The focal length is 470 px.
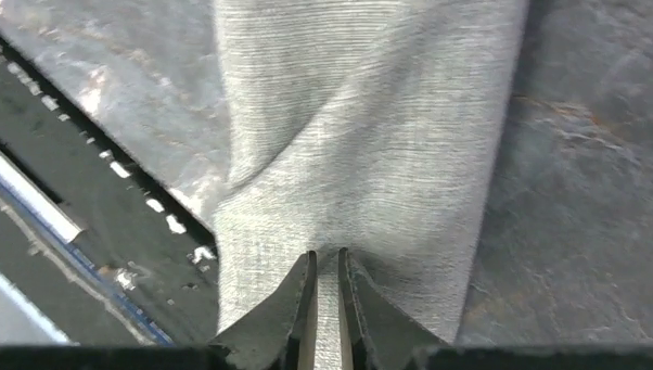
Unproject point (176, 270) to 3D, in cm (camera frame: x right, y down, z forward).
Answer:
(-6.6, 3.8, 20.6)

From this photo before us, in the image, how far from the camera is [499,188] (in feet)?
0.47

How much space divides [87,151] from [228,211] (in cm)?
8.5

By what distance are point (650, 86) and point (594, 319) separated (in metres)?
0.07

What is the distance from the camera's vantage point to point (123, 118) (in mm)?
189

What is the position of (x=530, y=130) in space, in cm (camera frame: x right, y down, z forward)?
(5.9, -1.5, 13.4)

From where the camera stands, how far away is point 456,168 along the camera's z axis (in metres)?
0.13

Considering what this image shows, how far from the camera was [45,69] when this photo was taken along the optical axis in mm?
197

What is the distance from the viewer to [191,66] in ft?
0.56

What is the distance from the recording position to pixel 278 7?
0.14 m

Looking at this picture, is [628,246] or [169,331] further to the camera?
[169,331]

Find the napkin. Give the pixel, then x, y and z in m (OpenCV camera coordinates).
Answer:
(362,90), at (0.010, -0.026, 0.132)

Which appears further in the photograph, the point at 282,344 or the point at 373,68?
the point at 373,68

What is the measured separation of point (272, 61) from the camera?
5.59 inches

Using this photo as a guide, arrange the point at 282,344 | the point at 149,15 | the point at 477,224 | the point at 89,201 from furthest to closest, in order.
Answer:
1. the point at 89,201
2. the point at 149,15
3. the point at 477,224
4. the point at 282,344

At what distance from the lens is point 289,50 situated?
0.14m

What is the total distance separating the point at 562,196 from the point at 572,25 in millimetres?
47

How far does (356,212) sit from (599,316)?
0.08 m
